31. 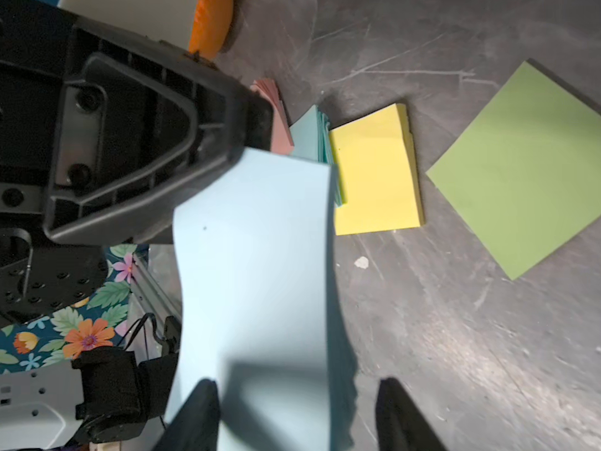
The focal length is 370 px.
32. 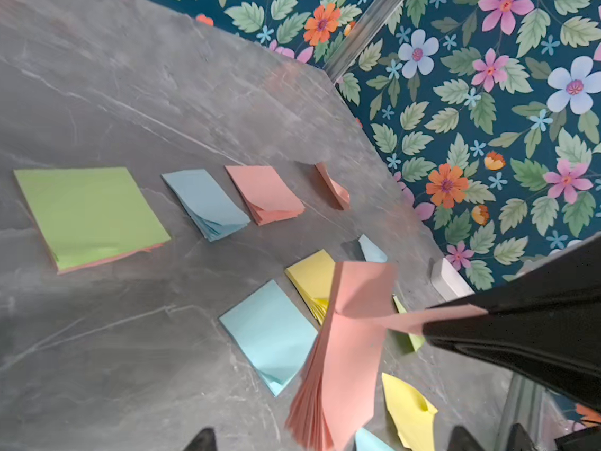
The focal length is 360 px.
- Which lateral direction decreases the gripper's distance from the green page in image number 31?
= right
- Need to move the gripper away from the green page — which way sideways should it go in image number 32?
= right
